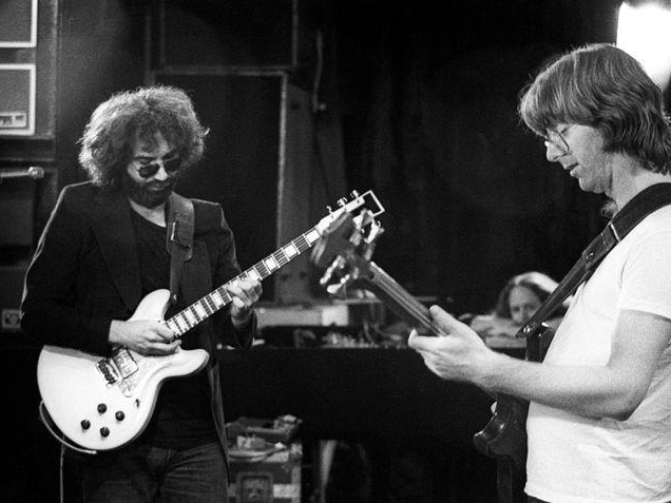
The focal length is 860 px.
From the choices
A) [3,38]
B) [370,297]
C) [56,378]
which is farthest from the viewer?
[370,297]

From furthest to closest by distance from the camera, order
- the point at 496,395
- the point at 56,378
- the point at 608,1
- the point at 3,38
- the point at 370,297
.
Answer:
the point at 370,297
the point at 608,1
the point at 3,38
the point at 56,378
the point at 496,395

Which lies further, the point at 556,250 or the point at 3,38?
the point at 556,250

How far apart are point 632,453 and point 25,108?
2.52 m

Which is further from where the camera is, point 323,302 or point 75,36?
point 323,302

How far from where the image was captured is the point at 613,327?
1.57 metres

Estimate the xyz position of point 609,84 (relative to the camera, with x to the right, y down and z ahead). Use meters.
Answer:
(0.53, -0.32, 1.67)

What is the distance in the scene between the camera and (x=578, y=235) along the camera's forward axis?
518 cm

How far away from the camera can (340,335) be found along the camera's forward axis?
161 inches

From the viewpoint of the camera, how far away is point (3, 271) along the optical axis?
327 cm

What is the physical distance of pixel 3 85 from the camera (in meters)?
3.18

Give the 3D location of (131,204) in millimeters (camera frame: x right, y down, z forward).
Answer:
(-636, -148, 2697)

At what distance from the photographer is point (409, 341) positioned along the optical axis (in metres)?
1.65

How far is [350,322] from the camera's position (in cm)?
527

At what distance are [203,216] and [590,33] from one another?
217 cm

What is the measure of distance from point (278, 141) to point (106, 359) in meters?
1.61

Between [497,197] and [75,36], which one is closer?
[75,36]

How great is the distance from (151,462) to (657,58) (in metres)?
2.62

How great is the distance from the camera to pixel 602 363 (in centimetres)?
161

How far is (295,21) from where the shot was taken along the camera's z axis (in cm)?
381

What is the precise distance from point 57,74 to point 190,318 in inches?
48.6

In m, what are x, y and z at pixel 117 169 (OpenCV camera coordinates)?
(-0.69, -0.26, 2.73)

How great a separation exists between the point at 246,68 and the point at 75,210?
1415 mm
